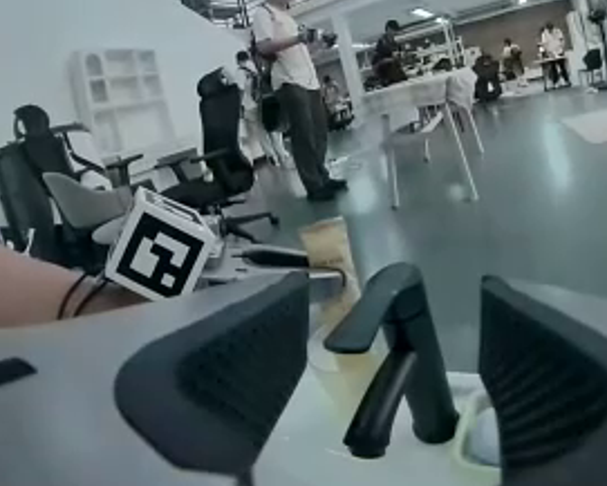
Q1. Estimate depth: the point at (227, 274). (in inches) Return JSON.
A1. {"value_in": 11.7}

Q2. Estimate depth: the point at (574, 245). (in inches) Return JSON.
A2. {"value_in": 42.4}

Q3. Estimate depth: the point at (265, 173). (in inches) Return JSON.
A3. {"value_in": 183.7}

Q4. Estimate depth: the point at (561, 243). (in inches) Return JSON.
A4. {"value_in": 44.4}

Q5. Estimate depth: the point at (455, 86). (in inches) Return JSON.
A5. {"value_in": 57.1}

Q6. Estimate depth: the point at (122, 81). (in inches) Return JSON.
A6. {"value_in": 136.4}

